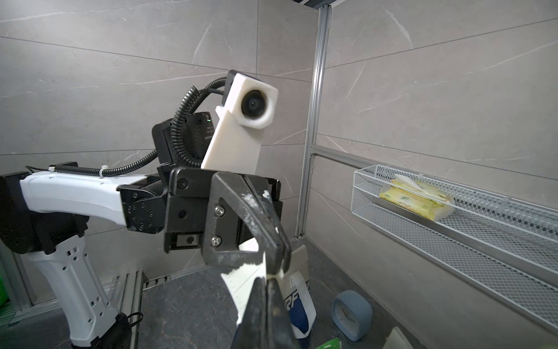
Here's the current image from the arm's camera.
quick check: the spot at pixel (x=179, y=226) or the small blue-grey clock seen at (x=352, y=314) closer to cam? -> the spot at pixel (x=179, y=226)
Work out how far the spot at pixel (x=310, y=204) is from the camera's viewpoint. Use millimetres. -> 986 millimetres
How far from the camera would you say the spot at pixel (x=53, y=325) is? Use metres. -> 0.535 metres
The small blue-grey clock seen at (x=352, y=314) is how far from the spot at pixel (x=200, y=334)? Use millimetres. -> 415 millimetres
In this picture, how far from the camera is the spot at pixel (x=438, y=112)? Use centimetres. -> 49.3 centimetres
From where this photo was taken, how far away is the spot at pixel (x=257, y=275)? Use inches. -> 3.8 inches
